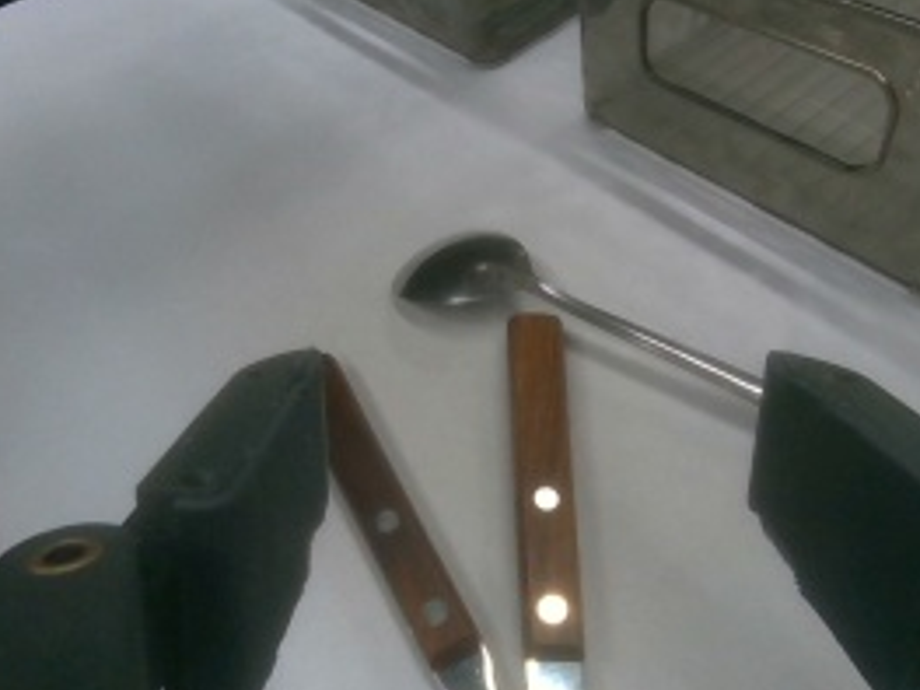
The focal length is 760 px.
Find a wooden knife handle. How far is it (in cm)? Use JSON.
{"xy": [536, 337], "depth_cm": 21.6}
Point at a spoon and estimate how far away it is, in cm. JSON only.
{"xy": [473, 271], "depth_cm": 23.8}
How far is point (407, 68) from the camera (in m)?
0.334
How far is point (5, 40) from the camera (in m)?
0.406
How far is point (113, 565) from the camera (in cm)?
6.4
